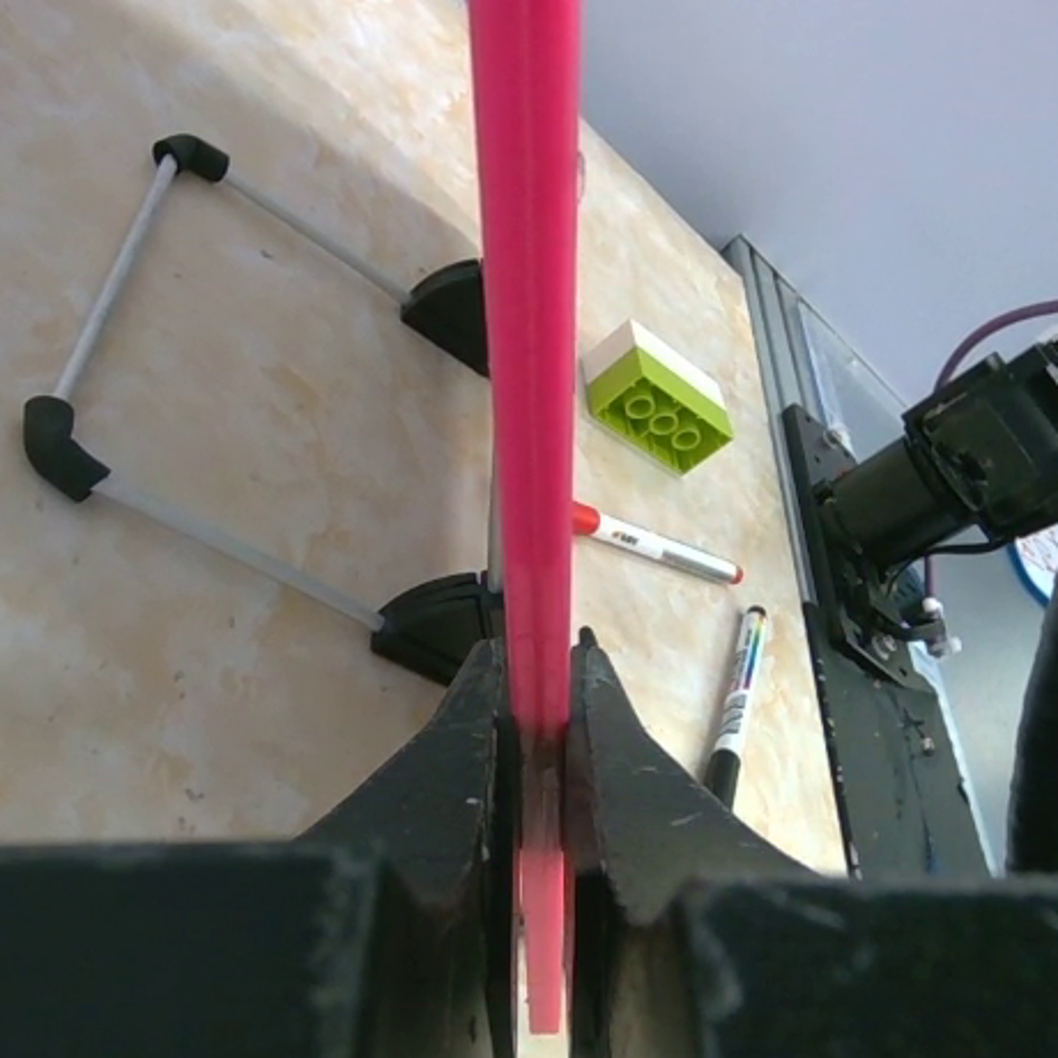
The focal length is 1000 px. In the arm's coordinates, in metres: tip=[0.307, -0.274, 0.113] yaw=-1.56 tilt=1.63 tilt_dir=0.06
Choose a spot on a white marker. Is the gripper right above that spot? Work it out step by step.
White marker: pixel (606, 530)
Spot straight below the gripper: (220, 900)
Offset right in the picture ≈ 0.116 m
Offset up in the picture ≈ 0.183 m
Picture right, in the arm's axes = (cos(yaw), sin(yaw)) = (cos(-1.56), sin(-1.56)) = (0.011, -1.000)
Picture up, in the arm's axes = (-sin(yaw), cos(yaw)) = (1.000, 0.011)
Move = offset right × picture right + offset up × picture up = 0.116 × (0.011, -1.000) + 0.183 × (1.000, 0.011) = (0.184, -0.114) m
Goal = tip + move = (0.307, -0.274) + (0.184, -0.114) = (0.491, -0.388) m
Length of the move = √(0.184² + (-0.114)²) = 0.216 m
Lined up (within 0.02 m)? 0.216 ≥ 0.02, so no
